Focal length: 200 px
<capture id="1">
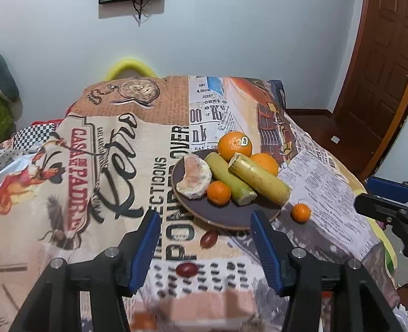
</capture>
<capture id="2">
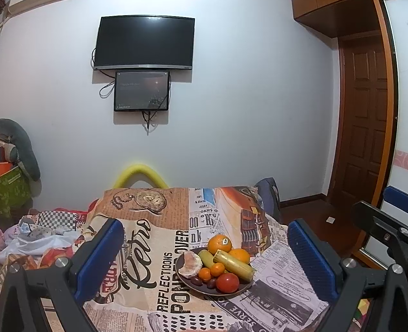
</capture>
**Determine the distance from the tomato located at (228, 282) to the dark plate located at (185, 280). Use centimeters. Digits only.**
10.1

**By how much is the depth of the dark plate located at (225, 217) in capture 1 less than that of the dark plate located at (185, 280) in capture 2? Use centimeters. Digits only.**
11.6

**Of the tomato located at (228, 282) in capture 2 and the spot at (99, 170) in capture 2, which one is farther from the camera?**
spot at (99, 170) in capture 2

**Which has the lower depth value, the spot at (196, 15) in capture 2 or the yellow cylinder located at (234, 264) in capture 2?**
yellow cylinder located at (234, 264) in capture 2

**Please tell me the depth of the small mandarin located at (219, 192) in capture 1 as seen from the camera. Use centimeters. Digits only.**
29.3

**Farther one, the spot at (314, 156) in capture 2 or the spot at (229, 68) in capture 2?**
spot at (314, 156) in capture 2

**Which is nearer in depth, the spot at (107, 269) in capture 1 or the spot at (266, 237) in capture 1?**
spot at (107, 269) in capture 1

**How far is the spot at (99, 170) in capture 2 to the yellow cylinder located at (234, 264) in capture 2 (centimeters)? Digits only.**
133.4

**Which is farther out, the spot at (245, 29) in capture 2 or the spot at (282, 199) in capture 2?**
spot at (282, 199) in capture 2

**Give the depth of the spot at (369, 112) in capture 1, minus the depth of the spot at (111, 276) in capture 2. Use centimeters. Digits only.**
103.0

